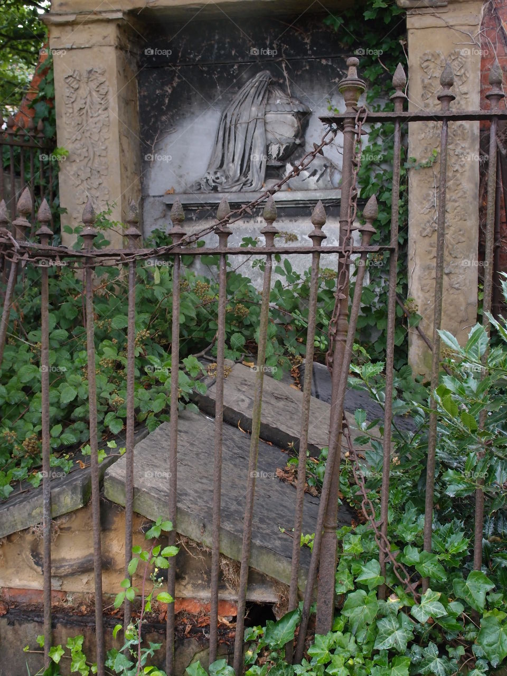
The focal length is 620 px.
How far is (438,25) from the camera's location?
4645mm

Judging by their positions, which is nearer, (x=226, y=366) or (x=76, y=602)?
(x=76, y=602)

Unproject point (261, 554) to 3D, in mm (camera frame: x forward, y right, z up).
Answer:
(2189, 29, -768)

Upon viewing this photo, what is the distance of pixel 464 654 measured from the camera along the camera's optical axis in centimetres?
196

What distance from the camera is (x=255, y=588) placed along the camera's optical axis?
2.24 m

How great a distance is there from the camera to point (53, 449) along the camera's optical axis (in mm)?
3053

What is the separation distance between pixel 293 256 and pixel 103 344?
2.71m

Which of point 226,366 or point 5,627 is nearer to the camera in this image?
point 5,627

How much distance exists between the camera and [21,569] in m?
2.43

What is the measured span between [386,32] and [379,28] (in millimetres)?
84

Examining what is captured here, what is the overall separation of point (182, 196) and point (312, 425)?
302 centimetres

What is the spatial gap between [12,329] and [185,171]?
2617 millimetres

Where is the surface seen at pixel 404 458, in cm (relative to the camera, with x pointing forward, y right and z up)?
(265, 65, -52)

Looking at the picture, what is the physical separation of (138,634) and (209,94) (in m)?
4.87

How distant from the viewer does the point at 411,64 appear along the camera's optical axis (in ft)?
15.5

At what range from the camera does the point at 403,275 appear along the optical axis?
16.2 feet

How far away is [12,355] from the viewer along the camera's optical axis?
345 cm

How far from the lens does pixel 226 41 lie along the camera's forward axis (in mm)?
5609

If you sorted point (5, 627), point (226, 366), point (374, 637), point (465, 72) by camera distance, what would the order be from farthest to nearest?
point (465, 72), point (226, 366), point (5, 627), point (374, 637)

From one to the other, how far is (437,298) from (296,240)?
329cm

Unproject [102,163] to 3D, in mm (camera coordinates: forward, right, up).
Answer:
(5191, -1274, 1470)

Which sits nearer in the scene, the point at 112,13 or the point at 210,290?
the point at 210,290

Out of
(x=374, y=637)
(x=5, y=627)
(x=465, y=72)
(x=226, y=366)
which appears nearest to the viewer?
(x=374, y=637)
